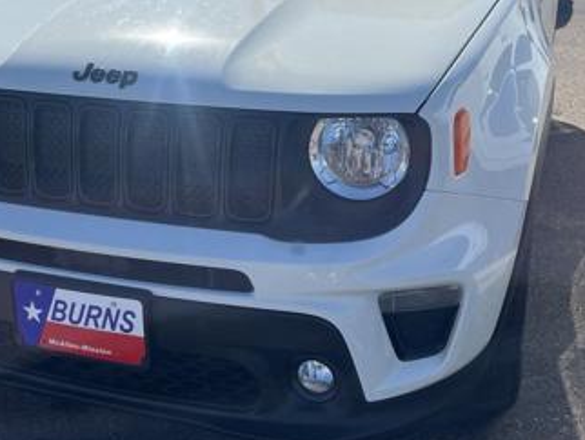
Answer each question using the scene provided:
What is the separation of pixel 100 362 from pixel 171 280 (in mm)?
310

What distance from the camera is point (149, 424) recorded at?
3008mm

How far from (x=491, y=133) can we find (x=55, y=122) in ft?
3.52

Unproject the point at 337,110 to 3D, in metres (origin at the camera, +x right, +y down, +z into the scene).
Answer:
(0.10, -0.24, 2.18)

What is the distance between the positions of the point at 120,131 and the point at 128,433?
1.08 meters

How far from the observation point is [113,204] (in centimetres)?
234

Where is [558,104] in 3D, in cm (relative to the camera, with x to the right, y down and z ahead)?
(166, -73, 624)

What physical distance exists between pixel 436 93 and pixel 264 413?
0.85m

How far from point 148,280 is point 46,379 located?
0.45 meters

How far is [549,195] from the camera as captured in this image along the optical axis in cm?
474

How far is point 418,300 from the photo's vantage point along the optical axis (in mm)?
2263

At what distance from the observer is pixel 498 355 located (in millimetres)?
2571

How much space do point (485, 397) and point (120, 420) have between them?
1.12m

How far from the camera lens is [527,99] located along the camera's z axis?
2791 millimetres

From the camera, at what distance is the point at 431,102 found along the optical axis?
223 cm

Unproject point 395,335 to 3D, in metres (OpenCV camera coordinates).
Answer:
(0.23, 0.26, 2.31)

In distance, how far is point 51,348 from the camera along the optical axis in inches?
95.2

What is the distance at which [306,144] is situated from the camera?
2.23 metres
